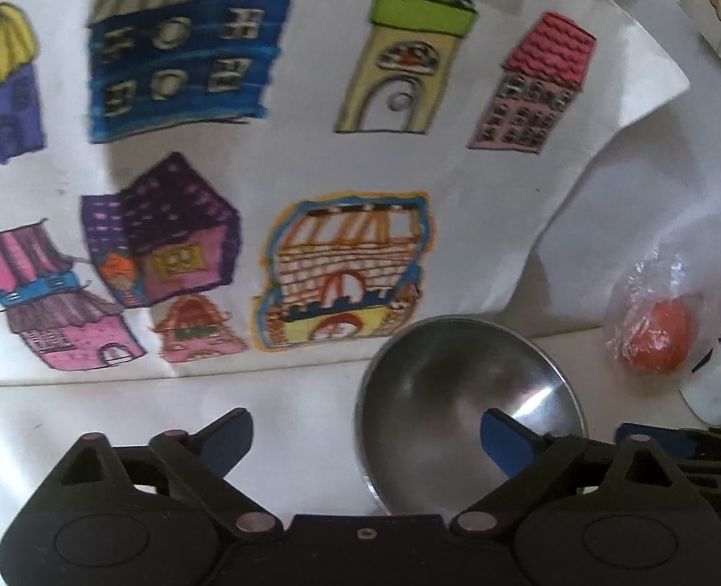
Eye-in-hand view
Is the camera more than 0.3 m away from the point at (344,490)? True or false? False.
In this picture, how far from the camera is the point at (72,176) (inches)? 4 in.
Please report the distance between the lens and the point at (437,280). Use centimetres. 19 cm.
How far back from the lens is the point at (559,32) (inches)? 4 in.
